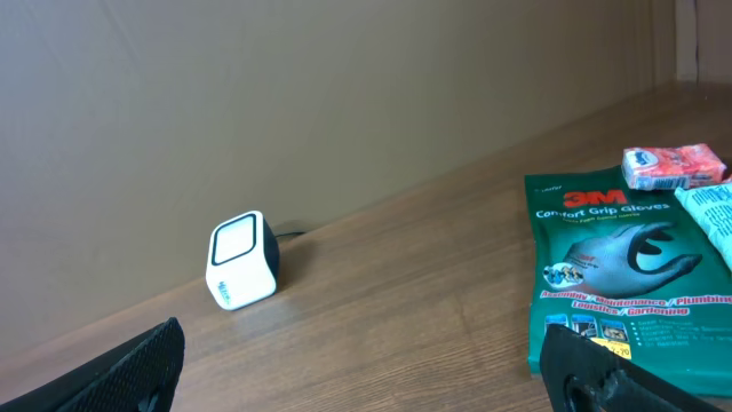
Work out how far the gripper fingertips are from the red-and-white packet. 42.4 centimeters
